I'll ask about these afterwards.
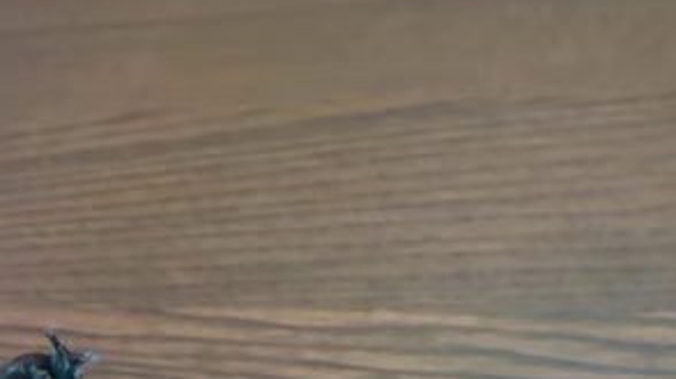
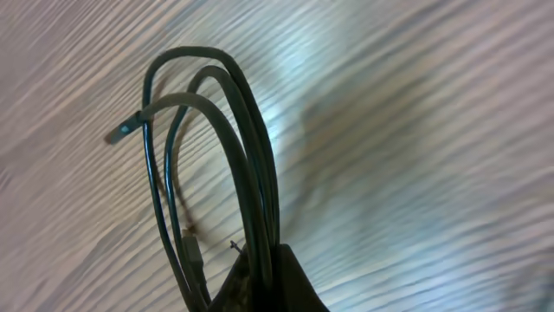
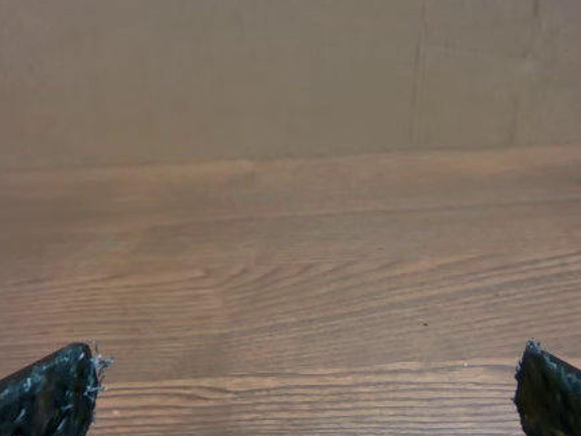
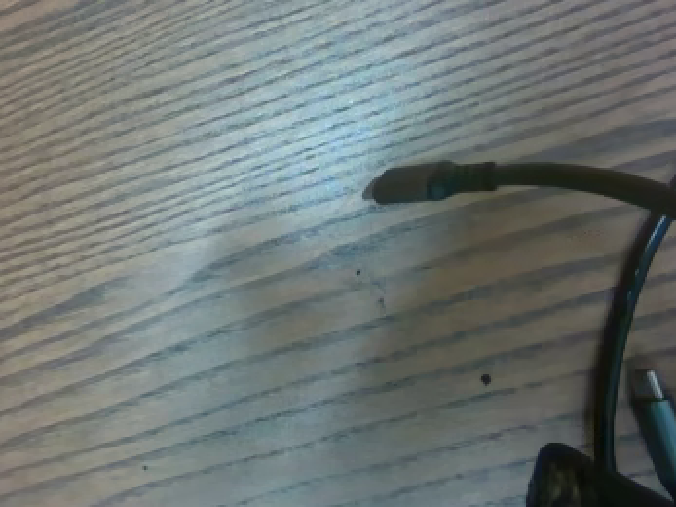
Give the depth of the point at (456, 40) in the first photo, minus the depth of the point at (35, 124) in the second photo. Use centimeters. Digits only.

17.1

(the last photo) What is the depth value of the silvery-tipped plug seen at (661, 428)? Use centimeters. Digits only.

18.1

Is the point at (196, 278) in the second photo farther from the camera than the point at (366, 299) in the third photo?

Nope.

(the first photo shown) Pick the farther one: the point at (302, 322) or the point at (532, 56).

point at (532, 56)

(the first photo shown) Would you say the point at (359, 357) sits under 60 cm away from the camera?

Yep.

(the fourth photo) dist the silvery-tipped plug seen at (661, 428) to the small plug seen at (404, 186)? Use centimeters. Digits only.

9.1

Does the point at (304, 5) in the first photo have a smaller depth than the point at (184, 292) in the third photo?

Nope.

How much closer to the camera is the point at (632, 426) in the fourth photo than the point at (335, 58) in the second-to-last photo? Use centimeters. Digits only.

37.2

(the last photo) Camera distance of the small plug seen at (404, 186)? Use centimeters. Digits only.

18.6

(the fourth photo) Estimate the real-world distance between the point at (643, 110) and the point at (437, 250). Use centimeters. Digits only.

6.3

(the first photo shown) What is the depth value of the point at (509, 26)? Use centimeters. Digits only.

38.2

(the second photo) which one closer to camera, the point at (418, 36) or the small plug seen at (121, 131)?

point at (418, 36)

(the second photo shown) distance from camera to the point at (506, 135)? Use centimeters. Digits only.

15.9

